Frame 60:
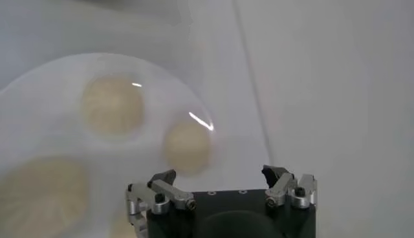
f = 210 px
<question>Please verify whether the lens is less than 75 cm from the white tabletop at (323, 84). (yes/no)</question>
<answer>yes</answer>
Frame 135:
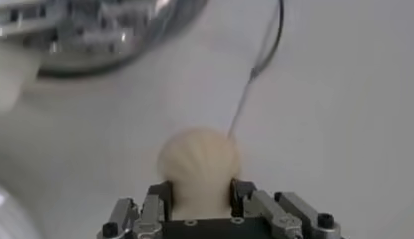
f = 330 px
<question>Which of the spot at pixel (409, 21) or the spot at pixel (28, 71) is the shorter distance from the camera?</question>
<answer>the spot at pixel (28, 71)</answer>
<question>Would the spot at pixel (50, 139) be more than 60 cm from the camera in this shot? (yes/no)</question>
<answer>no</answer>
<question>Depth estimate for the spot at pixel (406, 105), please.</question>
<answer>72.2 cm</answer>
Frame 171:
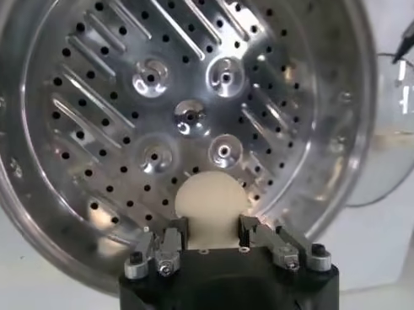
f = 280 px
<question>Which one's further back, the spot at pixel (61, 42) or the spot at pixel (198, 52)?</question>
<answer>the spot at pixel (198, 52)</answer>
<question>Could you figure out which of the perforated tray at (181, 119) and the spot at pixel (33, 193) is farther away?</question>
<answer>the perforated tray at (181, 119)</answer>
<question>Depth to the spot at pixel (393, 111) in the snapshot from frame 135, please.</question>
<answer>70.1 cm</answer>
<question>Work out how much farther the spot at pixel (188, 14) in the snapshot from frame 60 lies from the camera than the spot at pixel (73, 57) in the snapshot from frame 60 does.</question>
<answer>19.1 cm</answer>
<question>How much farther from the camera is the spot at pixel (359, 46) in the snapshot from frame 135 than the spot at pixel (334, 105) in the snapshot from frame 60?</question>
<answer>25.1 cm</answer>
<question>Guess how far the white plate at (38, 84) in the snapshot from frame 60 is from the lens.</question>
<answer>24.4 cm</answer>
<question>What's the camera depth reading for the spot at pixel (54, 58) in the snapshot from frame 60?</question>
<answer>28.2 cm</answer>
